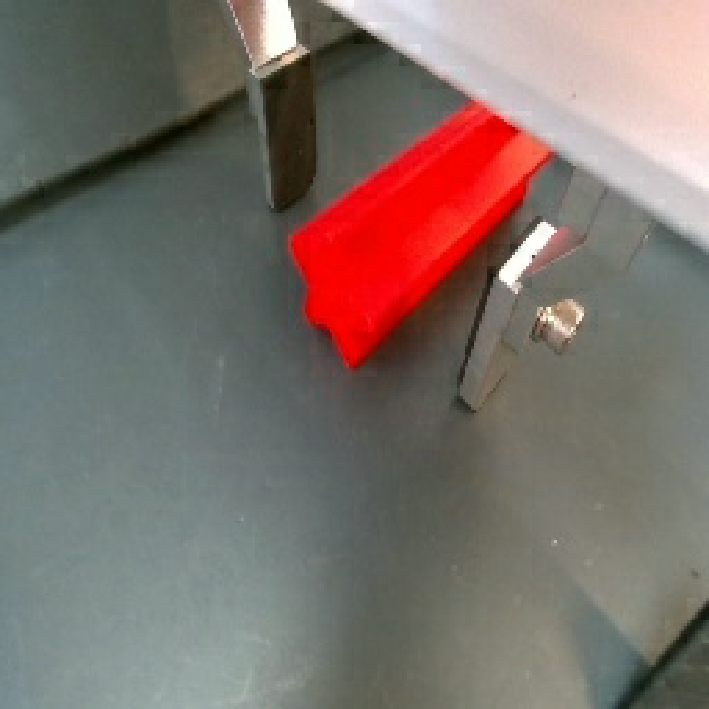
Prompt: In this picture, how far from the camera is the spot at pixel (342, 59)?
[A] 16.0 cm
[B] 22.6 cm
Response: B

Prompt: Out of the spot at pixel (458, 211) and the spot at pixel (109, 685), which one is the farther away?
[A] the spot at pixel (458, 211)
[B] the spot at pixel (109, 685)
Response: A

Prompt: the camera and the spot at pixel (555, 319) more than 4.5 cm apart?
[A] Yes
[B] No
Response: A

